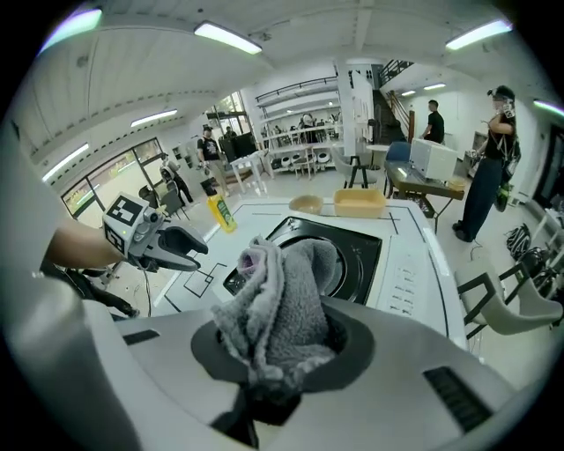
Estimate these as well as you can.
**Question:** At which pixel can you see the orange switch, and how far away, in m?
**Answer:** not in the image

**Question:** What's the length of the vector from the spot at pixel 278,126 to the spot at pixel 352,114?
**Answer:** 2.04 m

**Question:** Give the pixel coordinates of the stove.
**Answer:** 352,252

